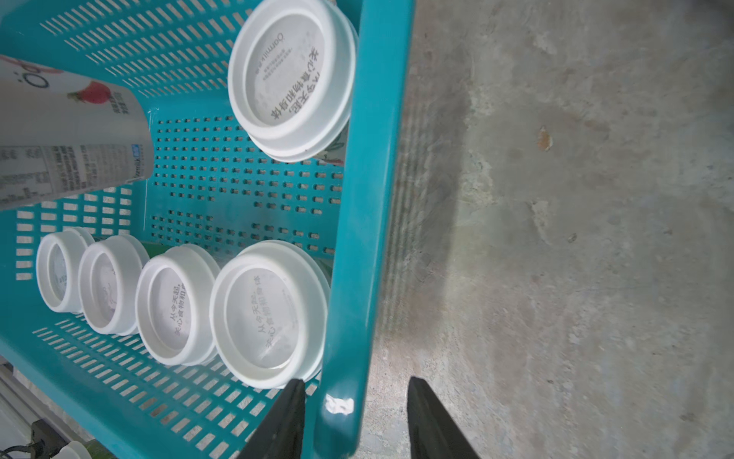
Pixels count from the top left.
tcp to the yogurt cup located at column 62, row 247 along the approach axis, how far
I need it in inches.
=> 4.9
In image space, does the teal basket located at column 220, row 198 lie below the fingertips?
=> no
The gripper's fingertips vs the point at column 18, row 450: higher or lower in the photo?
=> higher
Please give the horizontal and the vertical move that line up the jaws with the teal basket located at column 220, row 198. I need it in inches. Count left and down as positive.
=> (5.4, -0.4)
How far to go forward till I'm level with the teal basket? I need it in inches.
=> 7.2
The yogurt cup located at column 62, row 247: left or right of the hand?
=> left
